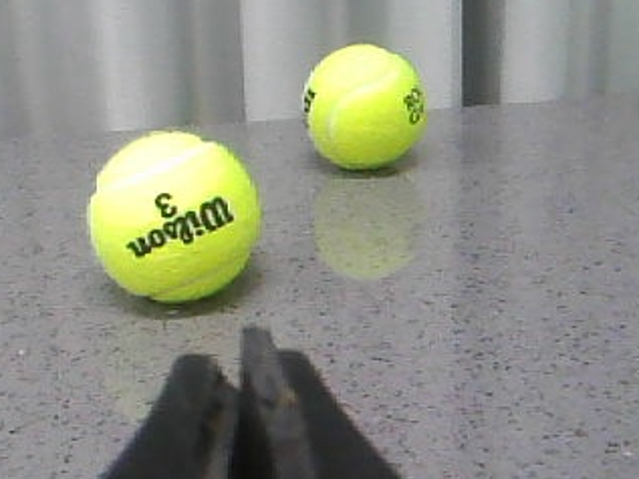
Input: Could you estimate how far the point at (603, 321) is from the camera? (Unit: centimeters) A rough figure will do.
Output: 37cm
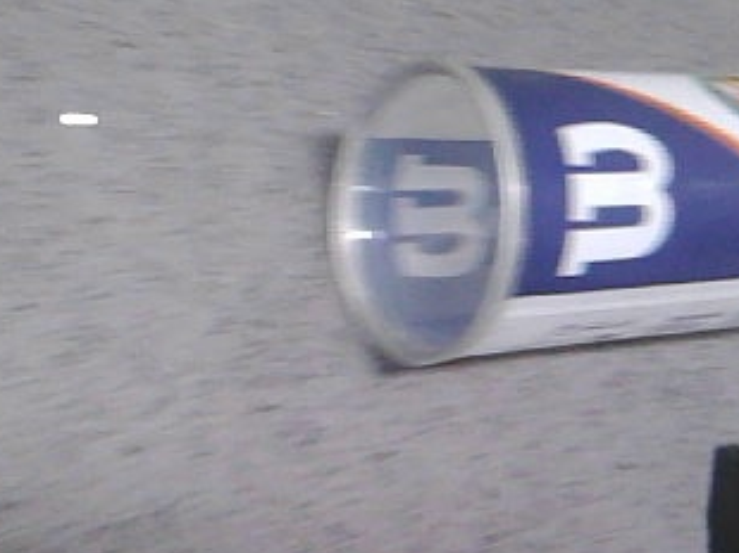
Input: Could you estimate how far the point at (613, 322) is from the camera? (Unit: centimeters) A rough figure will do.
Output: 30cm
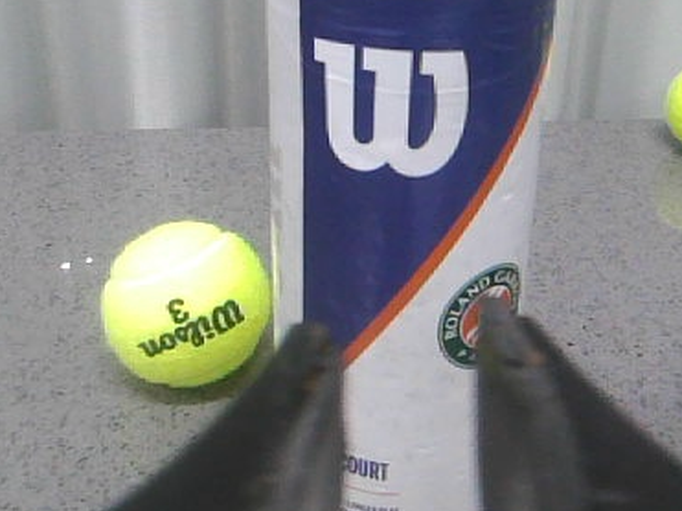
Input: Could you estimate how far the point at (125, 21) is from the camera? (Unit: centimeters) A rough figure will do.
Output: 61cm
